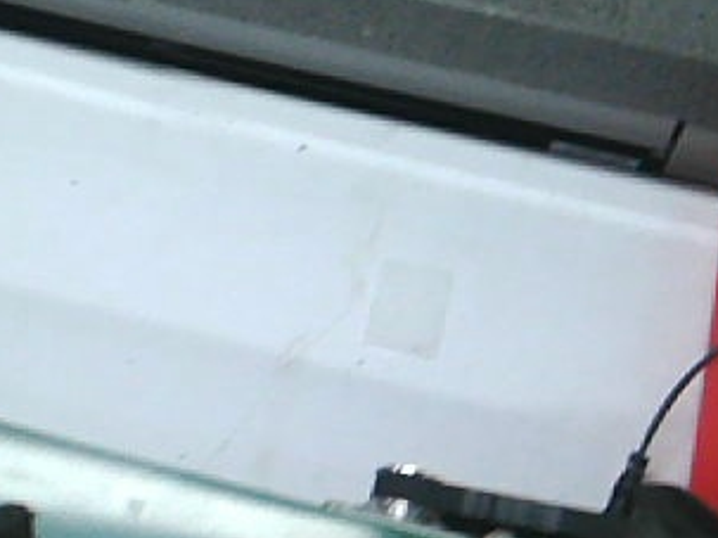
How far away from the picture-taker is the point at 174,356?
46.1 cm

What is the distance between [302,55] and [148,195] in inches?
3.55

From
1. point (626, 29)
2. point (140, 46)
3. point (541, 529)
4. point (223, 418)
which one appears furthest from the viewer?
point (140, 46)

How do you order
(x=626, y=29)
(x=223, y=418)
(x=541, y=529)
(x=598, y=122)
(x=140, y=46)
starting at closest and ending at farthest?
(x=541, y=529) → (x=626, y=29) → (x=223, y=418) → (x=598, y=122) → (x=140, y=46)

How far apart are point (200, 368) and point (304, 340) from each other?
0.04 metres

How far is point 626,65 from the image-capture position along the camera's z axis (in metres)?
0.43

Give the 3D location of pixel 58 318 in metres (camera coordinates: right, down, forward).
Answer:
(-0.122, 0.020, 0.468)

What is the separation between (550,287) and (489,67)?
0.09 metres

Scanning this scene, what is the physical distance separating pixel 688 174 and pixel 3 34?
313mm

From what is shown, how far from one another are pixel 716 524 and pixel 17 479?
300mm

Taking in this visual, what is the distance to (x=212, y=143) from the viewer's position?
1.667 feet

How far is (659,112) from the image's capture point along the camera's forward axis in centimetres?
44.9

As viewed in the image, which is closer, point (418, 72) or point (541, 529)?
point (541, 529)

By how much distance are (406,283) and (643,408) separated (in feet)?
0.34

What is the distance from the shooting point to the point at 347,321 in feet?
1.54

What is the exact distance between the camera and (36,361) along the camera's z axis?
459mm

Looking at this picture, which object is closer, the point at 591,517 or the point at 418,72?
the point at 591,517

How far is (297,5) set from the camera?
0.45 metres

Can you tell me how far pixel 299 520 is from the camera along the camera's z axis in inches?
14.28

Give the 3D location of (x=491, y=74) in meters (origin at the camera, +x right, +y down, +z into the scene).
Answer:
(0.052, -0.076, 0.456)

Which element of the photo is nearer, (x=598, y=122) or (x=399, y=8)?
(x=399, y=8)

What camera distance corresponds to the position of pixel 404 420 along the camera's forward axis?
1.480 feet

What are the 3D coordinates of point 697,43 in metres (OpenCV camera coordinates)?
(0.120, -0.080, 0.418)
